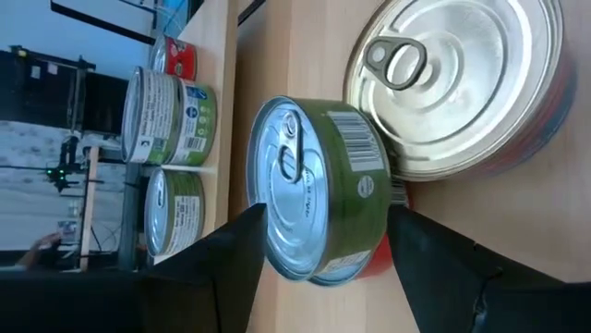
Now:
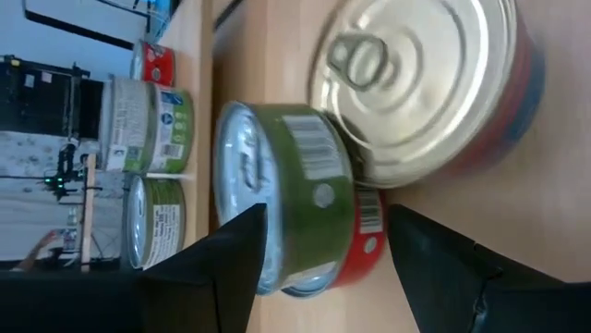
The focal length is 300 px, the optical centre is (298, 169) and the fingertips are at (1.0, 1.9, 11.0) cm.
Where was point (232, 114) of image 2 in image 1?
[272, 107]
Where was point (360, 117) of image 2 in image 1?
[395, 114]
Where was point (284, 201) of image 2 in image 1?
[330, 190]
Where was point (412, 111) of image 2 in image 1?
[448, 112]
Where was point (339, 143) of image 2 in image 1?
[377, 139]
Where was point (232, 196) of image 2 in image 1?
[266, 186]
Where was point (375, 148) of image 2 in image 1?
[409, 144]
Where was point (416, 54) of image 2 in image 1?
[456, 59]
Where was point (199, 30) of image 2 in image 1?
[224, 27]
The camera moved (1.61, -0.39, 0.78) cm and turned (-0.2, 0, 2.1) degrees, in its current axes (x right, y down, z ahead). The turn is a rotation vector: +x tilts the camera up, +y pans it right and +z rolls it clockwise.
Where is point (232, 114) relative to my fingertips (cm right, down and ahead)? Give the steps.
In image 1: (272, 107)
Lens distortion: small
Corrected for the turn = (272, 107) rotated by (0.2, 0, -2.1) degrees = (270, 107)
Shift in x = 270 - 232 = 38 px
Pixels from centre = 270 - 298 = -28 px
Depth = (focal length * move right - pixels from centre * move ahead) / shift = (300 * 1.61 - (-28) * 0.78) / 38 = (483 - (-21.84)) / 38 = 504.84 / 38 = 13.3 cm
Right of the camera = (x - centre x) * depth / focal length = (232 - 298) * 13.3 / 300 = -2.9 cm
Down from the camera = (y - centre y) * depth / focal length = (114 - 169) * 13.3 / 300 = -2.4 cm
From the fingertips = (right, down, depth) - fingertips = (-2.9, -2.4, 13.3) - (1.0, 1.9, 11.0) = (-3.9, -4.3, 2.3) cm
Between the fingers? no
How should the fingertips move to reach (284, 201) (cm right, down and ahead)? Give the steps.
In image 1: (330, 190)
Lens distortion: small
Corrected for the turn = (330, 190) rotated by (0.2, 0, -2.1) degrees = (331, 188)
Shift in x = 331 - 284 = 47 px
Pixels from centre = 331 - 298 = 33 px
Depth = (focal length * move right - pixels from centre * move ahead) / shift = (300 * 1.61 - 33 * 0.78) / 47 = (483 - 25.74) / 47 = 457.26 / 47 = 9.7 cm
Right of the camera = (x - centre x) * depth / focal length = (284 - 298) * 9.7 / 300 = -0.5 cm
Down from the camera = (y - centre y) * depth / focal length = (201 - 169) * 9.7 / 300 = 1.0 cm
From the fingertips = (right, down, depth) - fingertips = (-0.5, 1.0, 9.7) - (1.0, 1.9, 11.0) = (-1.5, -0.9, -1.3) cm
Between the fingers? maybe
